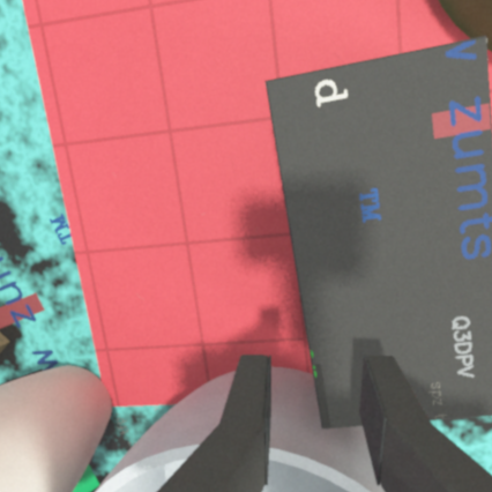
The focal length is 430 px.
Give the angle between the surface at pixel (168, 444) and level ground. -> 90 deg
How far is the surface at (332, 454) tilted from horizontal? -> 90 deg
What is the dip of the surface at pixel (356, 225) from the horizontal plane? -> 0 deg
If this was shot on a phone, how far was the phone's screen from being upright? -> 74 deg
